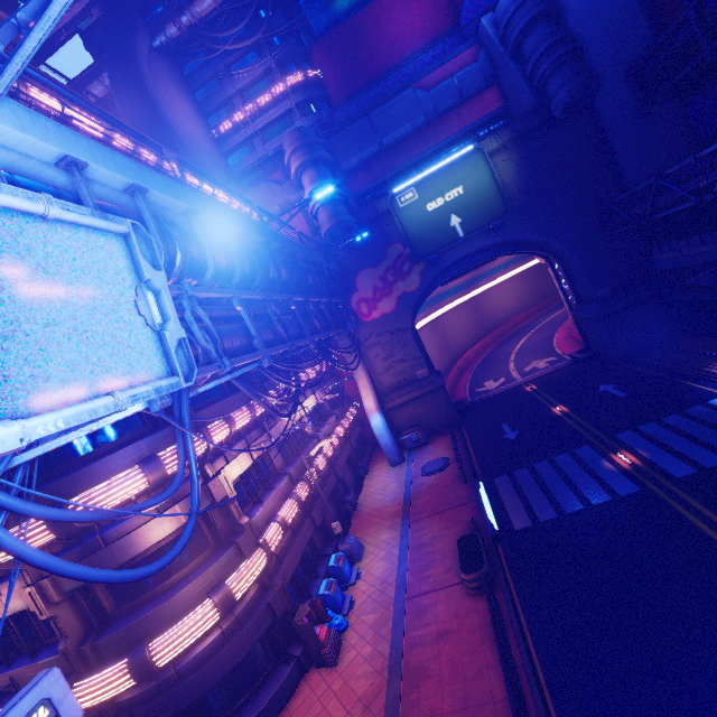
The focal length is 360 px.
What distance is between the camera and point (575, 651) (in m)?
9.66

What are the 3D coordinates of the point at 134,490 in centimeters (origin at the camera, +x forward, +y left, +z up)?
(1056, 659, -388)

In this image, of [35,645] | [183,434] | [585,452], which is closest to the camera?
[183,434]

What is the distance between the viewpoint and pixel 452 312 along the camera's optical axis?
51688 millimetres

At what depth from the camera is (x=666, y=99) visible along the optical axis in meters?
21.7

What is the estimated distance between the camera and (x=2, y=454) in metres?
3.64

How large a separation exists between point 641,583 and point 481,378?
98.1 feet

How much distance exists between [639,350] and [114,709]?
106 ft

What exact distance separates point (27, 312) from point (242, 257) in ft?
27.3

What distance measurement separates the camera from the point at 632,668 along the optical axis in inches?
344

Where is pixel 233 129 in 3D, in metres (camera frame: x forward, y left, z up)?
(38.75, 13.50, 24.76)

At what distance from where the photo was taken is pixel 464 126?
92.1ft

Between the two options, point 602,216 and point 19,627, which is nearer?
point 19,627

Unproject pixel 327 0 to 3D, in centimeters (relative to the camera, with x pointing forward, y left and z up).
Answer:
(3628, 312, 3622)

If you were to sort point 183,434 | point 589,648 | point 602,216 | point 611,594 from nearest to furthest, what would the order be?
point 183,434, point 589,648, point 611,594, point 602,216

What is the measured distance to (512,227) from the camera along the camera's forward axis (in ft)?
87.6

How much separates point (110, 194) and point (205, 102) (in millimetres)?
40583

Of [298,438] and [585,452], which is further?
[298,438]

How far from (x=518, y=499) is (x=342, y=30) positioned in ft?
148

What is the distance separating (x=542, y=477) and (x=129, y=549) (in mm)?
17228

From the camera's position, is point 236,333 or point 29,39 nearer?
point 29,39

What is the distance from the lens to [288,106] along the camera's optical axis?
3719 centimetres

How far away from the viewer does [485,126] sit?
28.7m
